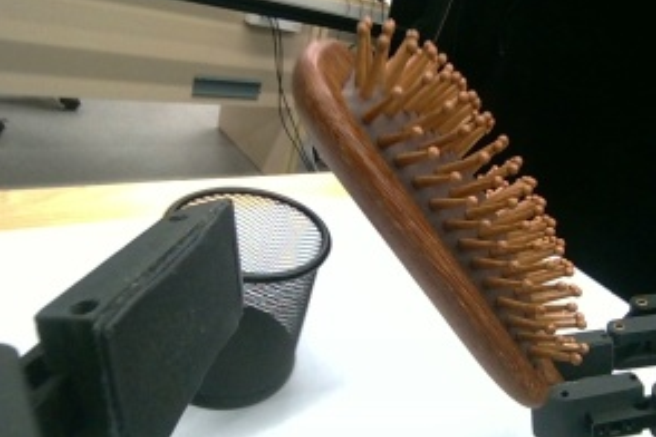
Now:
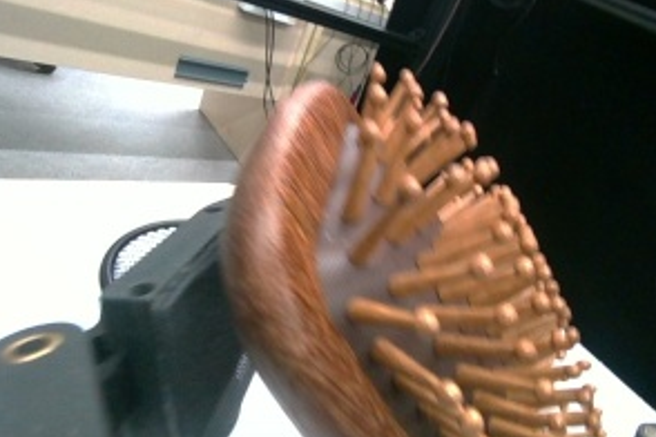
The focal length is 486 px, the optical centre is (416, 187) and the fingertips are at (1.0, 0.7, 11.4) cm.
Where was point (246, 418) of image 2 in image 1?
[300, 365]
